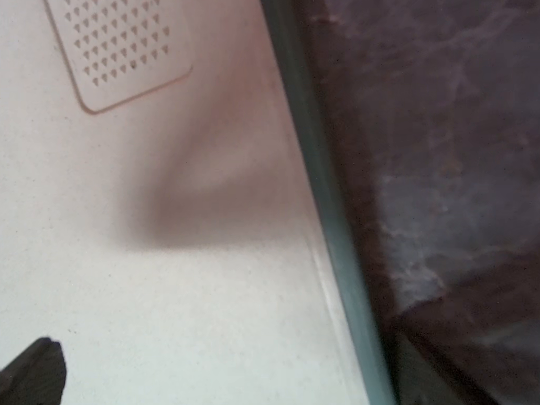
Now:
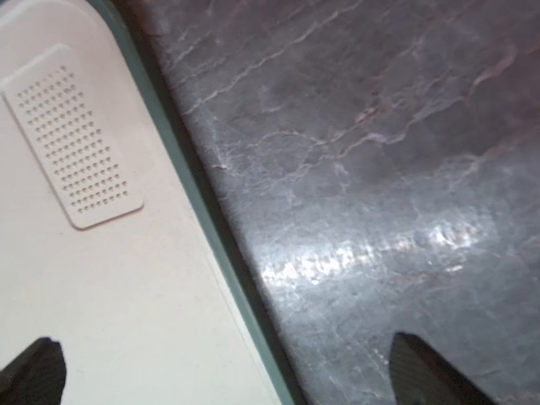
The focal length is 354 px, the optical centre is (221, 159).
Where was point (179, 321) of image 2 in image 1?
[216, 280]
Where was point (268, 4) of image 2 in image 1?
out of view
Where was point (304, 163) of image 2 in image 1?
[503, 8]
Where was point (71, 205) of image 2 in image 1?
[83, 72]
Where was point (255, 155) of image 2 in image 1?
out of view
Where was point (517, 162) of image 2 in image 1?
out of view
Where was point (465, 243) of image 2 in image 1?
out of view
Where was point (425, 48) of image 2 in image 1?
out of view
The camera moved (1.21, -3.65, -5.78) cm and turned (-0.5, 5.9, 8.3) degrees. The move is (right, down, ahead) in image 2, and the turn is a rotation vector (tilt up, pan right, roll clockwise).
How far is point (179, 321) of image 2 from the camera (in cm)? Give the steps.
Same point in image 1: (216, 280)
Lens distortion: small, but non-square pixels can throw off triangulation
Depth by eye ≈ 16.3 cm
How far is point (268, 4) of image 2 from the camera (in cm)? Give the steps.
Same point in image 1: out of view, so can't triangulate
Depth by eye ≈ 11.7 cm
